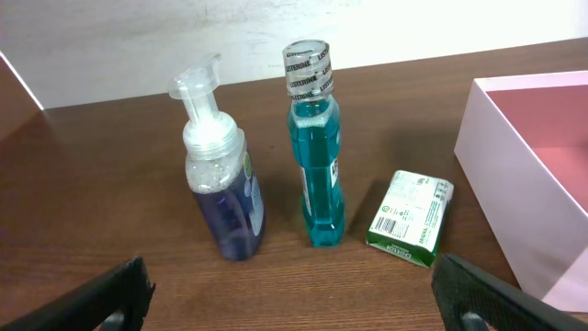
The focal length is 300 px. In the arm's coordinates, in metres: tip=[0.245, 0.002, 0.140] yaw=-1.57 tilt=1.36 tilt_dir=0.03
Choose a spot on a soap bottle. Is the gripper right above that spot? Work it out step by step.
Soap bottle: pixel (225, 199)
Spot straight below the gripper: below the image
Offset right in the image ≈ -0.062 m
Offset up in the image ≈ 0.109 m
Image right, in the arm's axes = (cos(yaw), sin(yaw)) = (cos(-1.57), sin(-1.57)) = (0.001, -1.000)
Image up, in the arm's axes = (-sin(yaw), cos(yaw)) = (1.000, 0.001)
Move = offset right × image right + offset up × image up = -0.062 × (0.001, -1.000) + 0.109 × (1.000, 0.001) = (0.109, 0.062) m
New position = tip + move = (0.245, 0.002) + (0.109, 0.062) = (0.354, 0.064) m
Length of the move = √(0.109² + 0.062²) = 0.125 m
Lined up (within 0.02 m)? 0.125 ≥ 0.02, so no
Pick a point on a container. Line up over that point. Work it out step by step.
Container: pixel (514, 165)
Spot straight below the gripper: below the image
Offset right in the image ≈ 0.162 m
Offset up in the image ≈ 0.126 m
Image right, in the arm's axes = (cos(yaw), sin(yaw)) = (cos(-1.57), sin(-1.57)) = (0.001, -1.000)
Image up, in the arm's axes = (-sin(yaw), cos(yaw)) = (1.000, 0.001)
Move = offset right × image right + offset up × image up = 0.162 × (0.001, -1.000) + 0.126 × (1.000, 0.001) = (0.126, -0.162) m
New position = tip + move = (0.245, 0.002) + (0.126, -0.162) = (0.371, -0.160) m
Length of the move = √(0.126² + (-0.162)²) = 0.205 m
Already lined up (within 0.02 m)? 0.205 ≥ 0.02, so no
